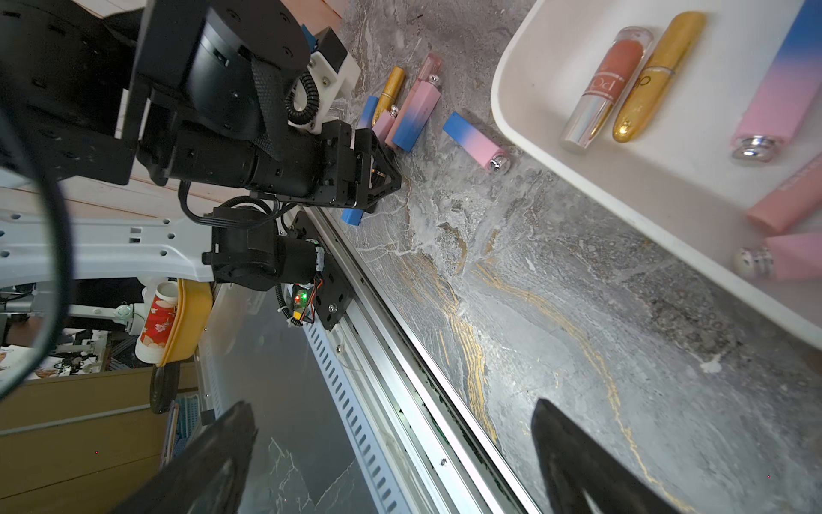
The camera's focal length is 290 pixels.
### hmm, the lipstick at (635, 38)... left of my hand or right? Reply in plain English.
Going by the photo, right.

### Is the gripper going to be short of the lipstick at (635, 38) even after moving 33 cm in the direction it points? Write 1 for yes and 0 for no.
0

### In the camera on the hand, the lipstick at (635, 38) is how much up or down from the gripper center line? I need it in centimetres. Reply in plain English.
Around 12.2 cm up, I think.

